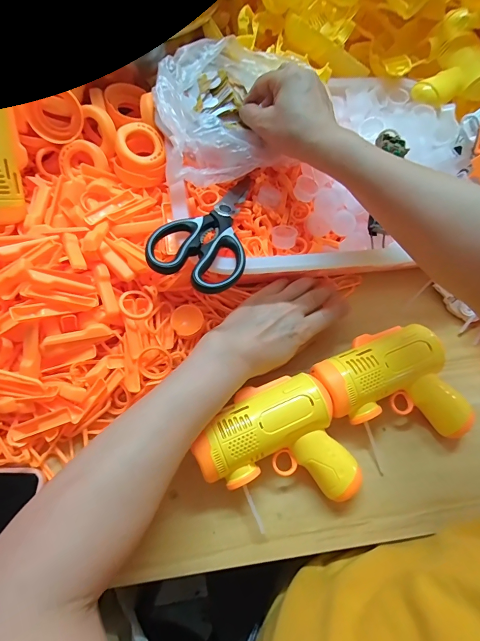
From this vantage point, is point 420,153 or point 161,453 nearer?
point 161,453

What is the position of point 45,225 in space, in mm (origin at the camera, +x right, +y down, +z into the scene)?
(-203, -98, 359)

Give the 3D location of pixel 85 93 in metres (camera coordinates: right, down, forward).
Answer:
(-0.179, -0.263, 0.402)

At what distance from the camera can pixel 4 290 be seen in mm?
330

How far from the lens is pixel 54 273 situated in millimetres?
332

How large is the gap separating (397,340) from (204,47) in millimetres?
378

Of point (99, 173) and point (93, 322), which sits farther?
point (99, 173)

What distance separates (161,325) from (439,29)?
1.817ft

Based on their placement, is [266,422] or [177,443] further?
[266,422]

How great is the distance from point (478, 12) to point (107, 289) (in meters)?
0.564

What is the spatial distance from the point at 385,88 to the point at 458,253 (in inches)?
14.82

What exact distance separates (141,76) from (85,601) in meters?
0.539

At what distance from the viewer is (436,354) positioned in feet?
1.152

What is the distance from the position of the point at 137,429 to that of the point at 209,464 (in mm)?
86

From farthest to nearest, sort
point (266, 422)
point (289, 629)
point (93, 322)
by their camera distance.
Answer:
point (93, 322)
point (266, 422)
point (289, 629)

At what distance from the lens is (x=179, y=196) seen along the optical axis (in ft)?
1.224

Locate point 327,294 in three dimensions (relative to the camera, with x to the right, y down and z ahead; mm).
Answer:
(98, -29, 386)

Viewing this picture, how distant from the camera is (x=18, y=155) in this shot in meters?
0.356

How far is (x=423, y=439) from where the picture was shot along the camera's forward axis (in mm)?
369

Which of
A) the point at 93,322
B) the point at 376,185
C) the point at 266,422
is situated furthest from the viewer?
the point at 93,322

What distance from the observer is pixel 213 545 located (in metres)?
0.318

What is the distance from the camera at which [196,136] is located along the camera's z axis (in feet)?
1.214

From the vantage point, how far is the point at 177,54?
0.374 meters
